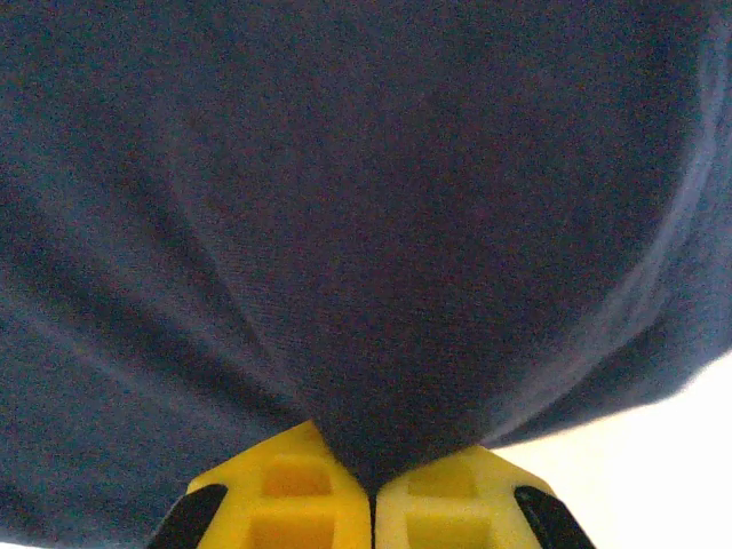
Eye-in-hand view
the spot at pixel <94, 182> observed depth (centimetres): 13.5
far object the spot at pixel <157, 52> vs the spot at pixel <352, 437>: spot at pixel <157, 52>
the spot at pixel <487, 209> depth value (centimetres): 12.5
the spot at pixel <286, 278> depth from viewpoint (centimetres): 12.6
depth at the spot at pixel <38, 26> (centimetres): 12.5
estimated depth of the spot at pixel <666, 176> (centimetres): 11.9
